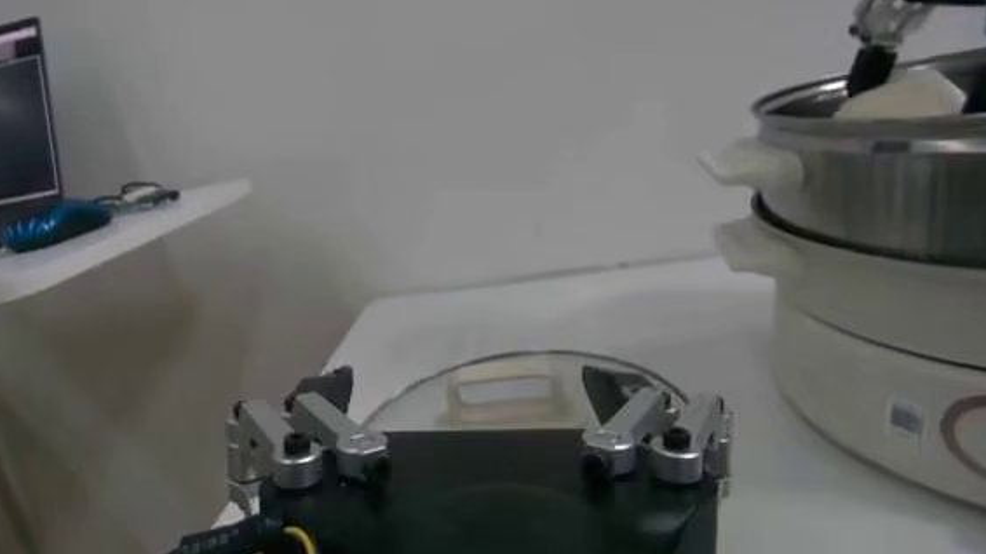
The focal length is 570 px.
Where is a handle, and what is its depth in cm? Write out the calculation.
Location: (753, 164)
Opposite edges: (701, 163), (802, 163)
Size in pixels = 802 - 701 = 101 px
True size ~ 6.1 cm
Distance = focal length * true size / size in pixels = 570 * 6.1 / 101 = 34.4 cm
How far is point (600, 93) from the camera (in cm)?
69.4
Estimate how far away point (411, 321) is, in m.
0.721
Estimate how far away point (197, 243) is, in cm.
85.2
